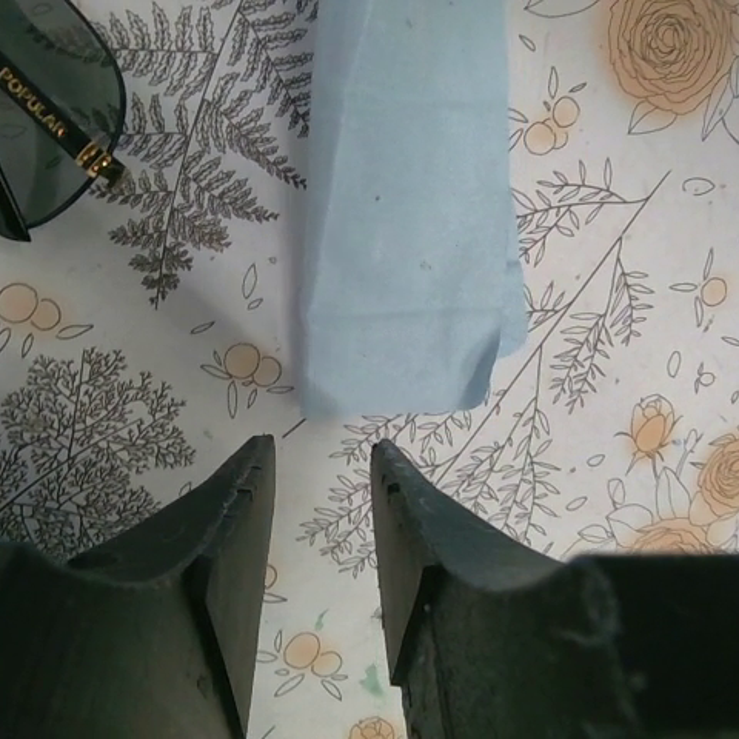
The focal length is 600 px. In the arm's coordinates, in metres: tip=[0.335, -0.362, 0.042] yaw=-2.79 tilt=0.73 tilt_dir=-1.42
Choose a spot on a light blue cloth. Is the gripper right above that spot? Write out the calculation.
Light blue cloth: at (410, 293)
Where the gripper would land: (305, 428)
Error right in the picture ≈ 0.030 m
Error up in the picture ≈ 0.039 m
Picture right, in the arm's axes = (cos(yaw), sin(yaw)) = (cos(-2.79), sin(-2.79)) = (-0.939, -0.344)
Picture up, in the arm's axes = (-sin(yaw), cos(yaw)) = (0.344, -0.939)
Move = error right × picture right + error up × picture up = 0.030 × (-0.939, -0.344) + 0.039 × (0.344, -0.939) = (-0.015, -0.047) m
Goal = tip + move = (0.335, -0.362) + (-0.015, -0.047) = (0.320, -0.409) m
Length of the move = √((-0.015)² + (-0.047)²) = 0.049 m
Lined up (within 0.02 m)? 0.049 ≥ 0.02, so no
